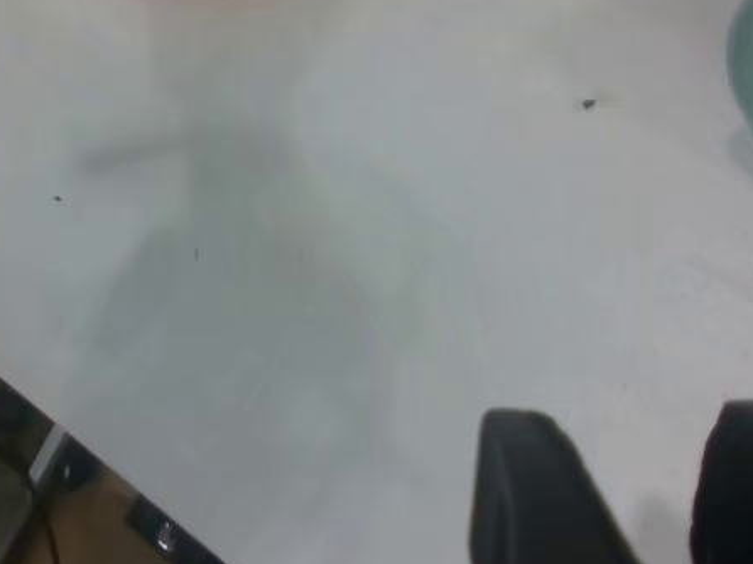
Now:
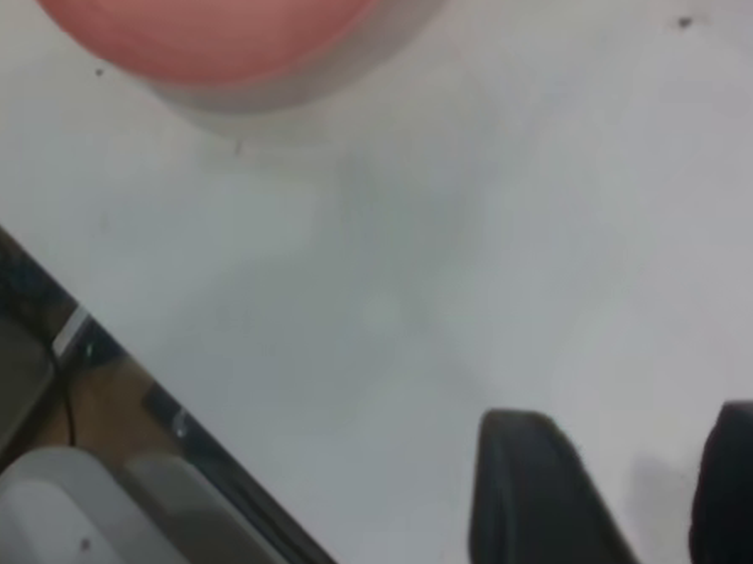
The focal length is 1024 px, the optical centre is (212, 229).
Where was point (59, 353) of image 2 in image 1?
[36, 480]
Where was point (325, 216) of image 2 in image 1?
[283, 315]
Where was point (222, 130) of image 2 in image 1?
[177, 243]
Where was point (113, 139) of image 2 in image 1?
[74, 261]
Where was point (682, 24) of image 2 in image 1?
[585, 105]
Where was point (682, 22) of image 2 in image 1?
[585, 104]
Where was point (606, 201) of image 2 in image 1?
[542, 275]
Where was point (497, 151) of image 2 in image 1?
[435, 237]
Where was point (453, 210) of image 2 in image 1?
[402, 297]
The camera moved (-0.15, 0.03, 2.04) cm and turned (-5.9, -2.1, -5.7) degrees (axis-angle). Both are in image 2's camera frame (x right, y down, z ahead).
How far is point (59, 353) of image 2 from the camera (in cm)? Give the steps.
Match in image 1: (36, 480)
Lens distortion: small
Corrected for the turn = (36, 480) rotated by (5.9, 2.1, 5.7) degrees = (59, 353)
Disparity in x = 59 - 59 = 0 px, too small to triangulate
Estimated depth ~ 146.1 cm
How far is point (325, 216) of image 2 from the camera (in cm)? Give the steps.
Match in image 1: (283, 315)
Lens distortion: small
Corrected for the turn = (283, 315) rotated by (5.9, 2.1, 5.7) degrees = (317, 218)
Disparity in x = 317 - 325 = -8 px, too small to triangulate
Estimated depth ~ 42.8 cm
